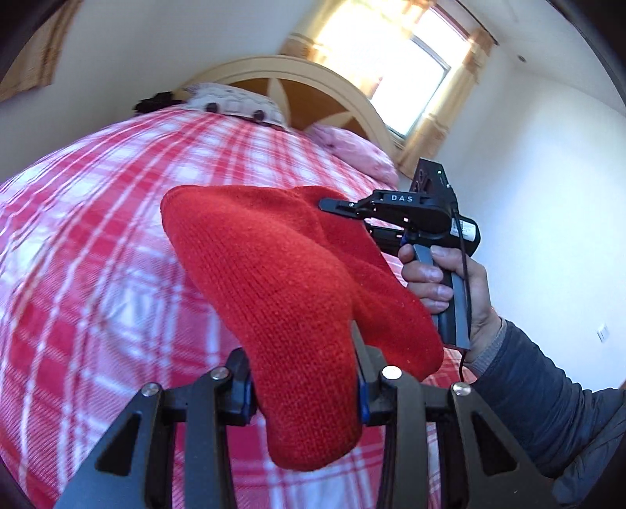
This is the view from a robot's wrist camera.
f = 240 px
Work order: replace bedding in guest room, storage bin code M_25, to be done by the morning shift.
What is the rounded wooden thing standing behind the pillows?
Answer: A headboard
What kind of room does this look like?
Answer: It looks like a bedroom.
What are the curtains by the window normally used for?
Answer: They are used to block light and give privacy.
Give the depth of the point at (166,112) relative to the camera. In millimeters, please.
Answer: Around 723mm.
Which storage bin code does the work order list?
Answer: The work order lists storage bin code M_25.
